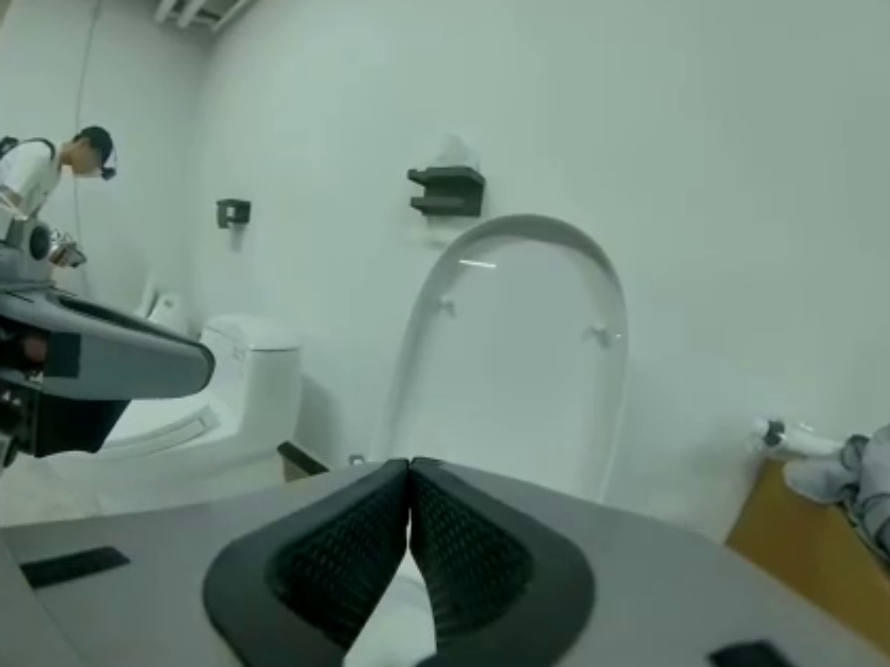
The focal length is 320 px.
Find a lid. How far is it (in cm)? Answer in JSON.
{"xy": [518, 367], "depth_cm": 50.2}
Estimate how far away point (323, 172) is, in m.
1.108
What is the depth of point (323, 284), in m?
1.107
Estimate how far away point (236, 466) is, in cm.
80.7
